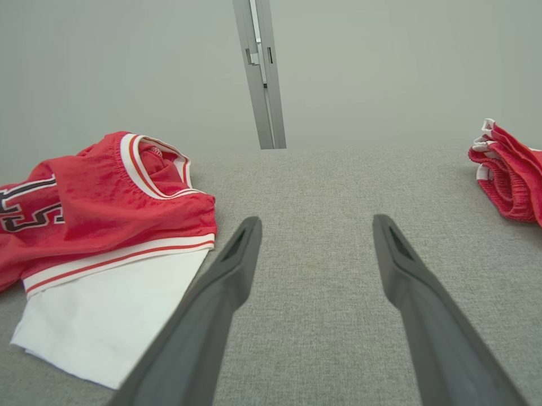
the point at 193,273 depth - 25.0 cm.
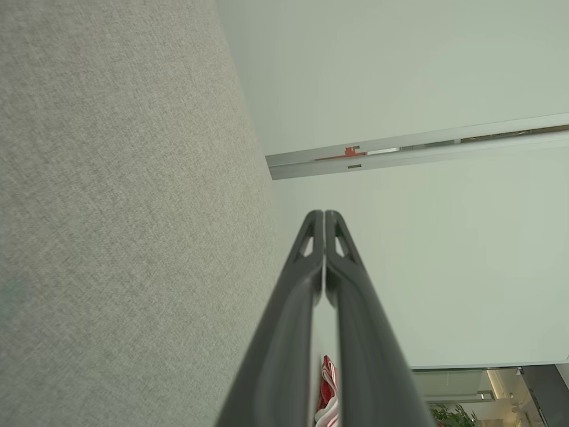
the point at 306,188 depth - 80.4 cm.
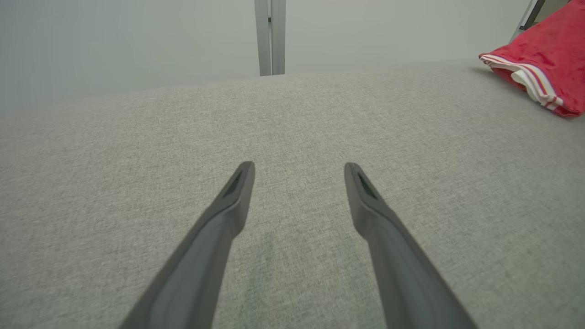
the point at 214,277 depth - 6.6 cm.
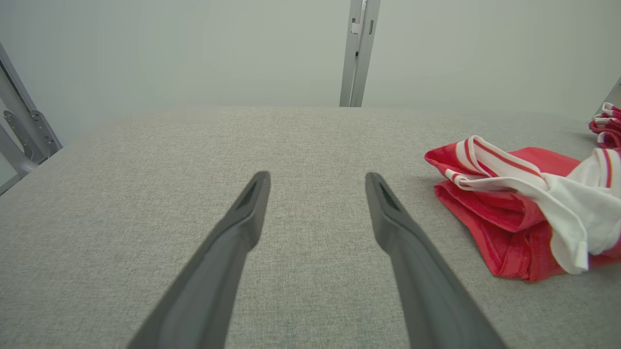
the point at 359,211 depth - 23.5 cm.
